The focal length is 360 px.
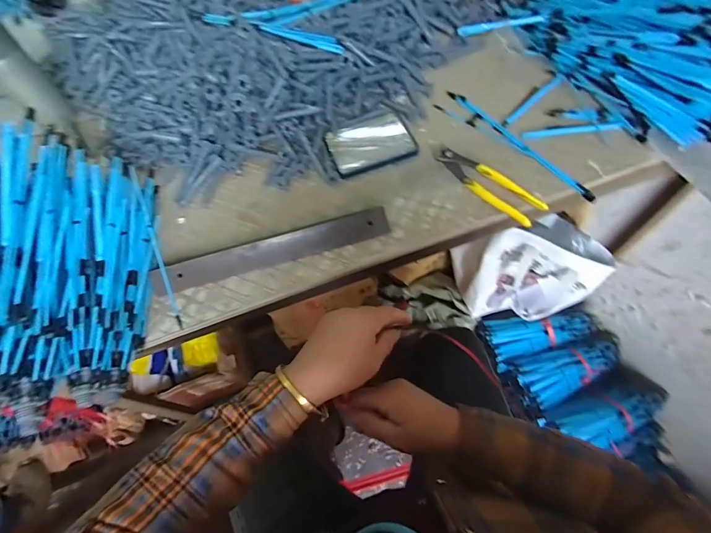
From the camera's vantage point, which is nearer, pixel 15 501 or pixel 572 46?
pixel 572 46

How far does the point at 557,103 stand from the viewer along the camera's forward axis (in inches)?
23.12

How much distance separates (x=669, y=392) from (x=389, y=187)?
86.0cm

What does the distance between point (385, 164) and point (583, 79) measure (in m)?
0.340

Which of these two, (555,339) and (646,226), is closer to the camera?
(646,226)

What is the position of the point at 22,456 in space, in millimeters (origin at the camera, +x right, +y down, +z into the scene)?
(-869, 495, 951)

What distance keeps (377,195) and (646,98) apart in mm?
395

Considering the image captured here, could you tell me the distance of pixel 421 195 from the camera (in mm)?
524

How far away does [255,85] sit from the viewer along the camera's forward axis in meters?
0.593

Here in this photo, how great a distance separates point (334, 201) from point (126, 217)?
0.274 m

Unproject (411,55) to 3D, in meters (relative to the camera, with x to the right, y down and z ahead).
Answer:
(0.097, -0.370, 0.640)

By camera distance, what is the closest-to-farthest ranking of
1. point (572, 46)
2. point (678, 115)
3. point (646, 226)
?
point (678, 115) < point (572, 46) < point (646, 226)

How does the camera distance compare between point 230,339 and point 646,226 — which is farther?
point 230,339

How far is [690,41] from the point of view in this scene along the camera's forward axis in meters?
0.516

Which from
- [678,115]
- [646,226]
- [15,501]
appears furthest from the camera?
[15,501]

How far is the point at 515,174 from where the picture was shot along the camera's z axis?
52.2cm

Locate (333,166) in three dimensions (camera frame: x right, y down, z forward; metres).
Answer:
(-0.033, -0.151, 0.547)

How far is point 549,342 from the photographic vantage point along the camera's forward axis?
0.944 metres

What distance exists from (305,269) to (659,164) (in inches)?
20.65

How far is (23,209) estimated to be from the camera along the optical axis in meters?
0.384

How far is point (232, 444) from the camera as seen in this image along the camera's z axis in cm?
29.6

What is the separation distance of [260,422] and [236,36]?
0.604m

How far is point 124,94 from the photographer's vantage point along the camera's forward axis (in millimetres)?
636
